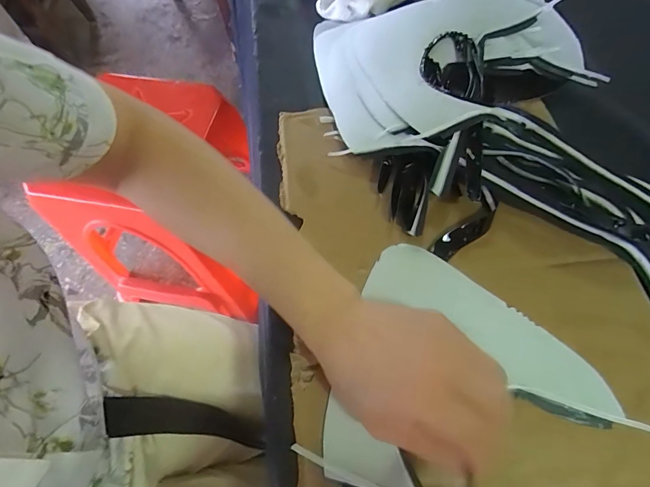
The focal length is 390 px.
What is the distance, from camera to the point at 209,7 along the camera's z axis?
1.642 metres

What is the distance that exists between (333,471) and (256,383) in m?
0.175

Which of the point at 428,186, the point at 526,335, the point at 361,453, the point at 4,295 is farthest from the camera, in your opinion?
the point at 428,186

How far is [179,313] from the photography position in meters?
0.455

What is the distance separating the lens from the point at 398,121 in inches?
13.73

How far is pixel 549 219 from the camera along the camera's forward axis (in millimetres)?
325

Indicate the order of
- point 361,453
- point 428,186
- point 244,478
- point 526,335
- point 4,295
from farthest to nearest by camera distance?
point 244,478 > point 428,186 > point 526,335 > point 361,453 > point 4,295

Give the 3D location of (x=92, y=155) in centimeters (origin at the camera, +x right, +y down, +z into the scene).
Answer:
(-14.7, -5.7, 25.4)

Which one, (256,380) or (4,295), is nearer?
(4,295)

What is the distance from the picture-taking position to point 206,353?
42.3 centimetres

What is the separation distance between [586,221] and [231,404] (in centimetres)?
36.7

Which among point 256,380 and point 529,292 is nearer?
point 529,292

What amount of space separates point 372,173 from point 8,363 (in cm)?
28.0

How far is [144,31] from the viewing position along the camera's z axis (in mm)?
1624

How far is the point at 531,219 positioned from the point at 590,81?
0.639ft

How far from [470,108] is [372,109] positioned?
0.296 feet

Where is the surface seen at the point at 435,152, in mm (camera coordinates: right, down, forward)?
(100, -83, 341)

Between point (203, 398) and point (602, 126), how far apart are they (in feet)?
1.613

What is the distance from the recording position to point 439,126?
0.336 meters

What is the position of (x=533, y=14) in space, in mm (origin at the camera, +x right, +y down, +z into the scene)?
(219, -241, 381)

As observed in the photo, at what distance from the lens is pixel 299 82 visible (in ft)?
1.395

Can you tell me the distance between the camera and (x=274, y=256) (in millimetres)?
277

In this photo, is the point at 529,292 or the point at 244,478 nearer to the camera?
the point at 529,292
